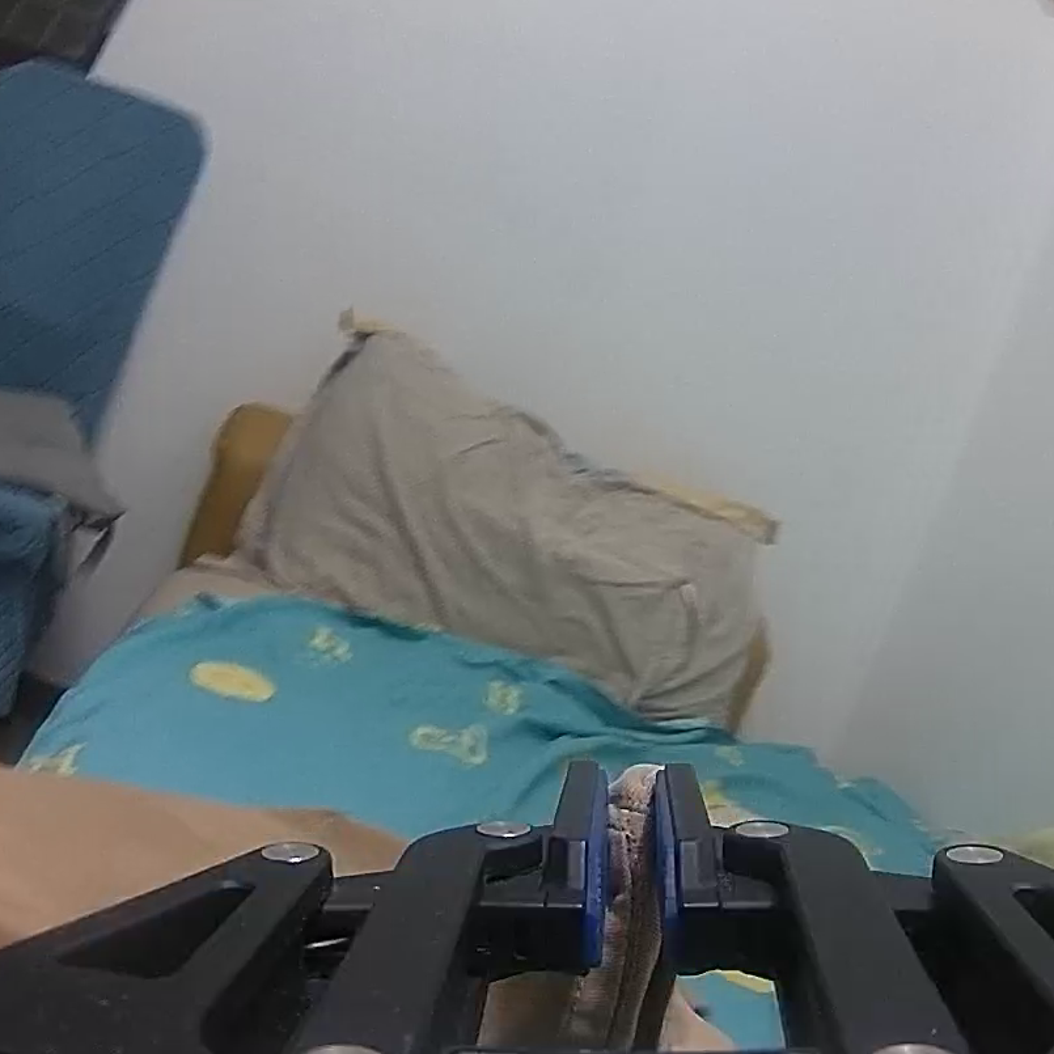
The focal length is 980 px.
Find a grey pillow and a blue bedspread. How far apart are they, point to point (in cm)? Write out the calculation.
Grey pillow: at (414, 499), depth ~ 118.5 cm
Blue bedspread: at (262, 701), depth ~ 76.3 cm
Difference across the image ~ 18.7 cm
Depth difference = 118.5 - 76.3 = 42.2 cm
Straight-line distance = sqrt(difference across the image**2 + depth difference**2) = sqrt(18.7**2 + 42.2**2) = 46.2 cm
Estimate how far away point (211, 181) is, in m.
1.263
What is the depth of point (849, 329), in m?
1.546
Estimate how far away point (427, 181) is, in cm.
133.7
